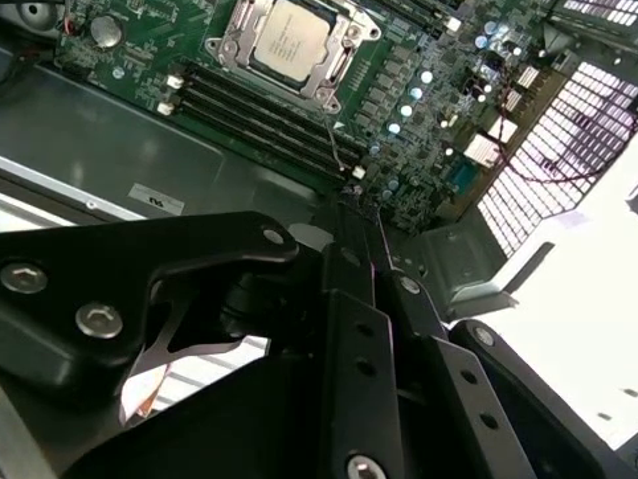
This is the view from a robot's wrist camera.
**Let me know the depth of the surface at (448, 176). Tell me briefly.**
Approximately 40.3 cm.

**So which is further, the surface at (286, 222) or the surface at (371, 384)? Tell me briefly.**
The surface at (286, 222), I'd say.

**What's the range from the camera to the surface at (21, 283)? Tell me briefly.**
7.2 cm, roughly.

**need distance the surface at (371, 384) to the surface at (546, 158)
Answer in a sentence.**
I'd say 27.9 cm.

